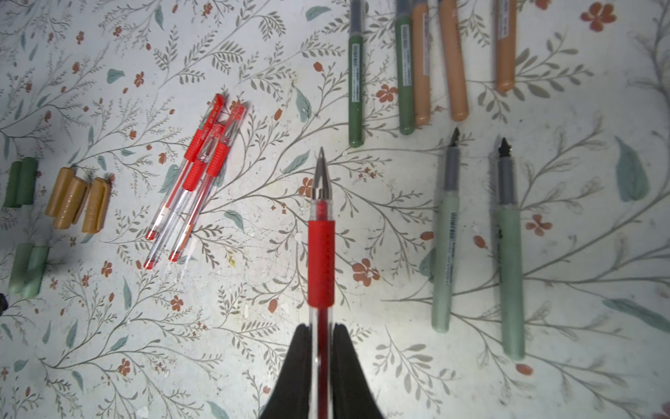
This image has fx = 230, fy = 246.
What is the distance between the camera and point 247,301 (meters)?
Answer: Point 247,301 sits about 0.198 m away.
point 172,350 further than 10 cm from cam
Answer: yes
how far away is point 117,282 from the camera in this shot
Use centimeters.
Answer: 24.6 cm, roughly.
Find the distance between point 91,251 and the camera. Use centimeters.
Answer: Depth: 26.4 cm.
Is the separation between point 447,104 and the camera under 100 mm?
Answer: no
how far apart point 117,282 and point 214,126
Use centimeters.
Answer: Around 18.7 cm, point to point.
